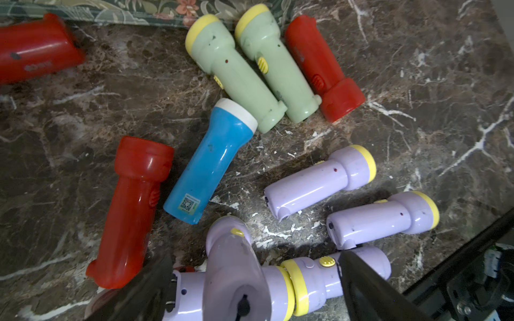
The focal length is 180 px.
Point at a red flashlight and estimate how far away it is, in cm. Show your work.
Position in the image: (338, 89)
Edge pixels: (291, 22), (348, 112)
Apparent size = √((348 - 291)² + (112 - 22)²) = 107 px
True size ≈ 11.9 cm
Distance from the camera = focal length · true size / apparent size = 180 · 11.9 / 107 = 20.0 cm
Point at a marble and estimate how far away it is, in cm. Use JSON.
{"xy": [425, 54], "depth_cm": 28.3}
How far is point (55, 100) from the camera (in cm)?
18.1
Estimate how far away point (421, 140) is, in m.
0.266
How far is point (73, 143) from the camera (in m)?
0.181
